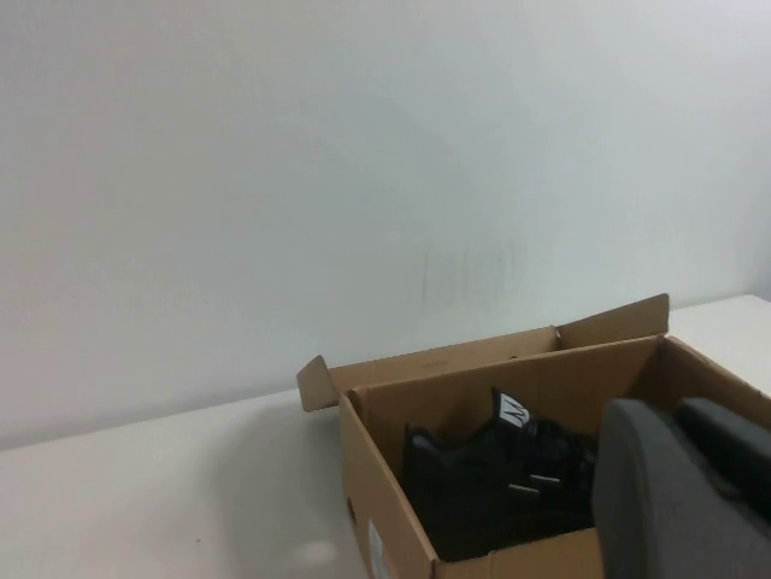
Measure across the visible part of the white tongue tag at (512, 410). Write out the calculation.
Physical size ≈ 2.7 cm
Opposite edges: (499, 404), (528, 419)
Apparent size = sqrt((528 - 499)^2 + (419 - 404)^2) = 33 px
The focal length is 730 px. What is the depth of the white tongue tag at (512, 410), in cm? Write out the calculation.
Depth = focal length * physical size / apparent size = 730 * 2.7 / 33 = 59.7 cm
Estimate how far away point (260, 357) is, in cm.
84.0
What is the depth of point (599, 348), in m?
0.650
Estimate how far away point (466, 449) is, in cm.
58.8
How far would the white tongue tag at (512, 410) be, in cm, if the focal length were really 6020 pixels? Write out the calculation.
Depth = focal length * physical size / apparent size = 6020 * 2.7 / 33 = 492.5 cm
